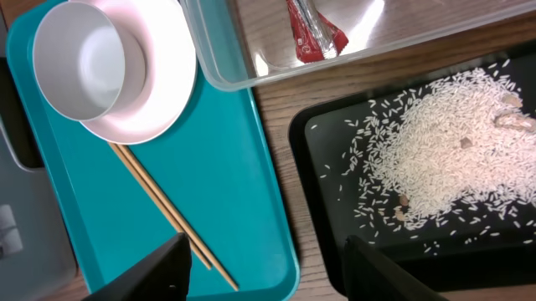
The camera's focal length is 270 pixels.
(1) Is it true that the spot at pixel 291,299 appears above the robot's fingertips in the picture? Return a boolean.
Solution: False.
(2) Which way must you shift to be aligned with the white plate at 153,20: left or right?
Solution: Left, judging by the image.
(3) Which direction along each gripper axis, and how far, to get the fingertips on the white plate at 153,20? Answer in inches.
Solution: Move 4.9 in to the left, 3.0 in up and 10.1 in forward.
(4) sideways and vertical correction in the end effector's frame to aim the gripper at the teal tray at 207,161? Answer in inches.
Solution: The sideways and vertical offset from the gripper's axis to the teal tray at 207,161 is 2.7 in to the left and 2.8 in down.
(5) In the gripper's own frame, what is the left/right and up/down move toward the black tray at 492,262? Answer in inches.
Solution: The in-plane displacement from the gripper axis to the black tray at 492,262 amounts to 8.3 in to the right and 5.1 in down.
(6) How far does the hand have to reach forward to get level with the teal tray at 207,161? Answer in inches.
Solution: 8.1 in or so.
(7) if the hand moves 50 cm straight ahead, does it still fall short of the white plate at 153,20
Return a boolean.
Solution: false
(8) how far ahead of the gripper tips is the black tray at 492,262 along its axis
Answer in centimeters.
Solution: Roughly 11.4 cm ahead of the tips.
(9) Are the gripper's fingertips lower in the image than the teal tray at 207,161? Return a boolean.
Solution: True.
